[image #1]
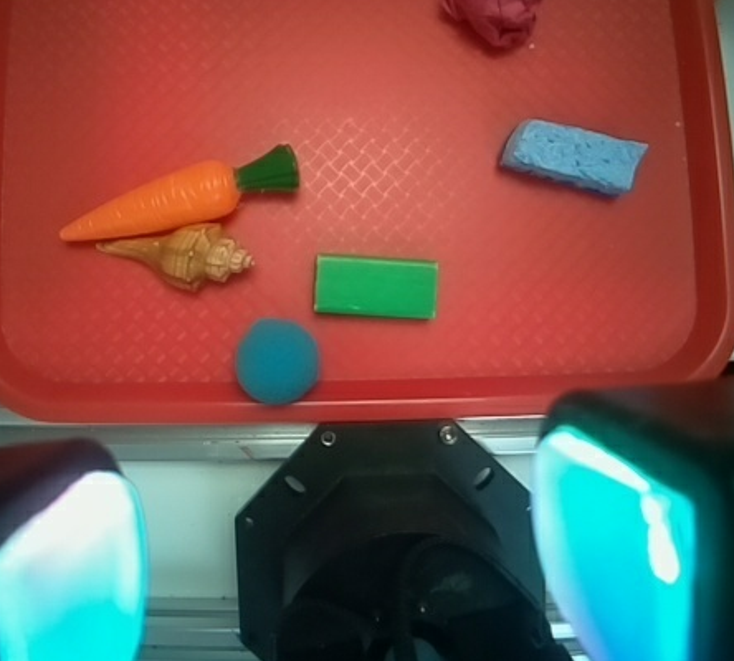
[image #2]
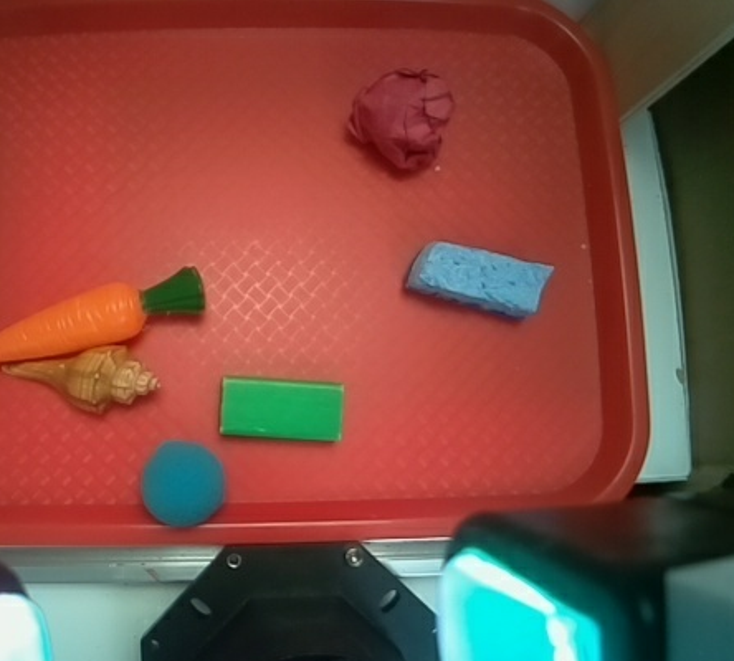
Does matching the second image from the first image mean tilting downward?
no
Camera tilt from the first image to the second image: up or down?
up
